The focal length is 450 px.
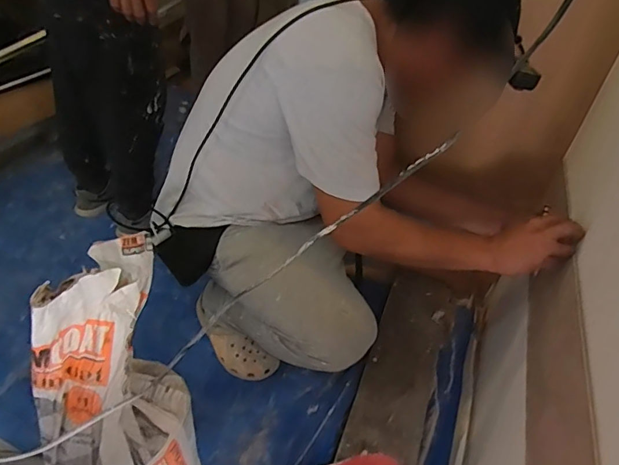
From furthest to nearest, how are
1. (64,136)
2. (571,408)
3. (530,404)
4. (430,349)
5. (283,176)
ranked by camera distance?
(64,136) → (430,349) → (283,176) → (530,404) → (571,408)

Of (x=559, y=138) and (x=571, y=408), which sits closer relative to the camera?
(x=571, y=408)

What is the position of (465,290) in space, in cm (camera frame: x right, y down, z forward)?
(44.8, 16.5, 134.1)

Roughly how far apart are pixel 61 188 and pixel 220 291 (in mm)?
925

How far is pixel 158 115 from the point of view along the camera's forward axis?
3.795 feet

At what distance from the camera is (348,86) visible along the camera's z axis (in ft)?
2.195

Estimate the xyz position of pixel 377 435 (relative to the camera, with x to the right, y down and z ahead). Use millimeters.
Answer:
(137, 414, 955)

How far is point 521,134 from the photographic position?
984 mm

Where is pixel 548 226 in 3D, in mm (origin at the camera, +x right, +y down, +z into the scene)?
(378, -11, 739)

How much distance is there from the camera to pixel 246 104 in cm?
76.2

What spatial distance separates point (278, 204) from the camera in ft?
2.831

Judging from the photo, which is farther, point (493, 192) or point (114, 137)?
point (114, 137)

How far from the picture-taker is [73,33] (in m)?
0.959

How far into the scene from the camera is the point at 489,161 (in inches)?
39.93

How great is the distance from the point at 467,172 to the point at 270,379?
650 millimetres

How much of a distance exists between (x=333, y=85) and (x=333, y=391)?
0.697m

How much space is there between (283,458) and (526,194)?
0.770 m

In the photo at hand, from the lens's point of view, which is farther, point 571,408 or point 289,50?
point 289,50

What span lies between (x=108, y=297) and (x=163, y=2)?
1850 millimetres

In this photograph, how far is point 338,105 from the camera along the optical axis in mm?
681

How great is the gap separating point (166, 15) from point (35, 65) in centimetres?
71.0

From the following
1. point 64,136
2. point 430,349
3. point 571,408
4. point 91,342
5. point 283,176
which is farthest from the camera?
point 64,136

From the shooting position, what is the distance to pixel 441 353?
1.211m
